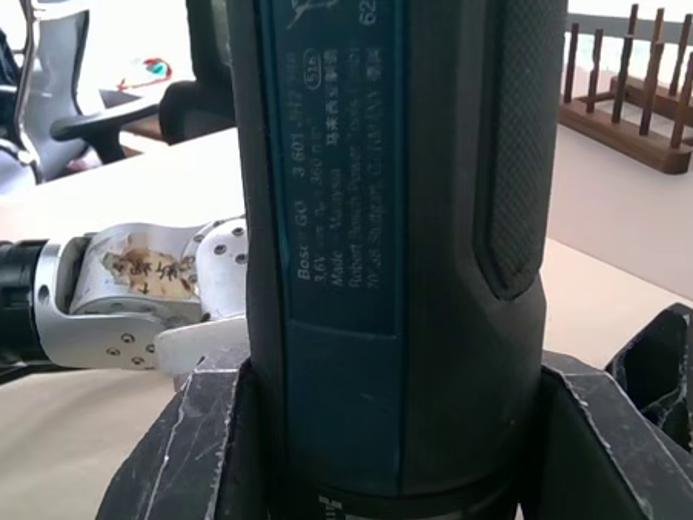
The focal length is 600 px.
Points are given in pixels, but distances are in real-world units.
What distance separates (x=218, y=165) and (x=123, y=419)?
38.1cm

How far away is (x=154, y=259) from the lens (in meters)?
0.266

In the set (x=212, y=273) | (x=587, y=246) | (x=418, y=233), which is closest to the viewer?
(x=418, y=233)

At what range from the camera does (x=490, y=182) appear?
6.1 cm

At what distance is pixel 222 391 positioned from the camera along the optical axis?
0.075m

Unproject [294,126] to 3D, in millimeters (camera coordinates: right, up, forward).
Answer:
(-5, 13, 62)

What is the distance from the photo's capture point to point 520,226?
0.211 feet

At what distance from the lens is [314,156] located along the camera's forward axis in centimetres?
6.2

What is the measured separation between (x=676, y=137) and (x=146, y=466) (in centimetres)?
59.4

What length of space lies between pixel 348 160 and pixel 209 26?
1293 mm

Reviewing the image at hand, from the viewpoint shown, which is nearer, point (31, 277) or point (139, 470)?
point (139, 470)

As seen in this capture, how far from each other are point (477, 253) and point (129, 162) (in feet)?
2.211

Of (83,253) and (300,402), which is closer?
(300,402)

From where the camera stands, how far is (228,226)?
0.265 metres

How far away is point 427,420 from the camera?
6.8 cm

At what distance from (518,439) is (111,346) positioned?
0.224 m

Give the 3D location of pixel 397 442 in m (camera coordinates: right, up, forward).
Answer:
(0.006, -0.021, 0.069)

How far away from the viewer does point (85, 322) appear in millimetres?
253

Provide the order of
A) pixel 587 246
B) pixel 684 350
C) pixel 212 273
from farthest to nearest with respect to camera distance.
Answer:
pixel 587 246 → pixel 212 273 → pixel 684 350

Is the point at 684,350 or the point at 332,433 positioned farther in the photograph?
the point at 684,350

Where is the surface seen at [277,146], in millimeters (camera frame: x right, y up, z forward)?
(-7, 12, 63)

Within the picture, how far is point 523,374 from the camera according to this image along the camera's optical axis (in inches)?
2.82
